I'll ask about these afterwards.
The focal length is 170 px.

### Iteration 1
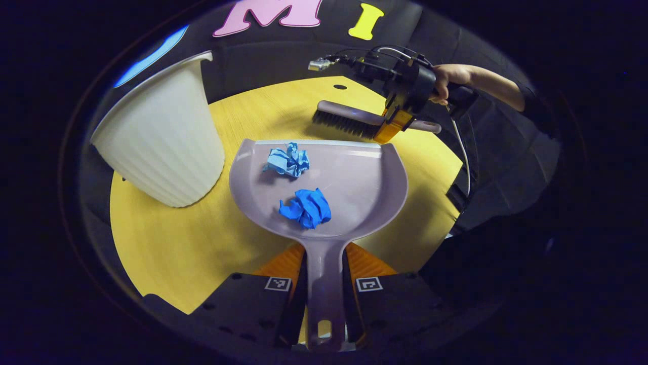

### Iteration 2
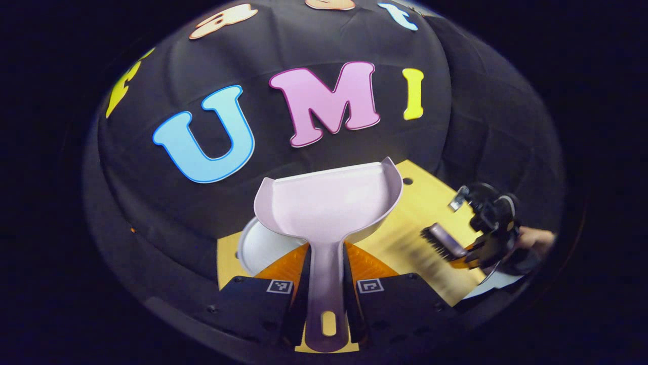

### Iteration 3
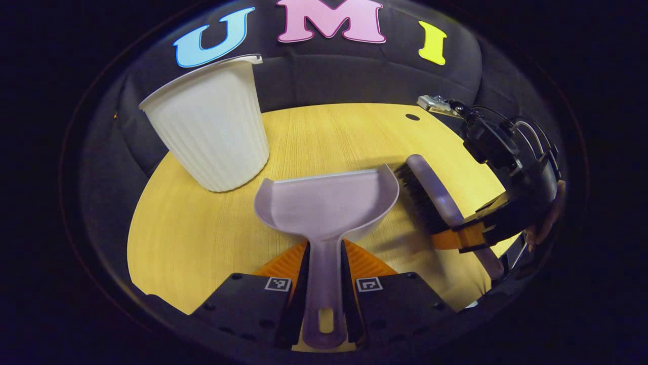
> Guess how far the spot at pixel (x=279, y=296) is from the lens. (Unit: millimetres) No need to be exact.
62 millimeters
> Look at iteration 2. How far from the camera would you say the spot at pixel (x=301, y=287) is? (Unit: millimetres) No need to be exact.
80 millimeters
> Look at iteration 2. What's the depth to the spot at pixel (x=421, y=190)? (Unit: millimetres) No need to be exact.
585 millimeters
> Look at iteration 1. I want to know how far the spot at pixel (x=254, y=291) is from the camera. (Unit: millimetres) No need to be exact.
62 millimeters
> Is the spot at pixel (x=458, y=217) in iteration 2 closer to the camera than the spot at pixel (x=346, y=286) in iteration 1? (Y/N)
N
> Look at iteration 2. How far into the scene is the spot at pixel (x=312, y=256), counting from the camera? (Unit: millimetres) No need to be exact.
116 millimeters
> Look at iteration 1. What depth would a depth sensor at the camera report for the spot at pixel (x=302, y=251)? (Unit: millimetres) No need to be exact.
123 millimeters
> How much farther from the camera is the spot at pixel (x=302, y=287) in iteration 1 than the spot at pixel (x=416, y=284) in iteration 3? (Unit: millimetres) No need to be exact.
22 millimeters
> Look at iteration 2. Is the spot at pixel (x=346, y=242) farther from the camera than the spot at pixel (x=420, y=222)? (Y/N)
N
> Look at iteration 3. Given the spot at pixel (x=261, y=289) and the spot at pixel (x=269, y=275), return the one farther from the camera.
the spot at pixel (x=269, y=275)
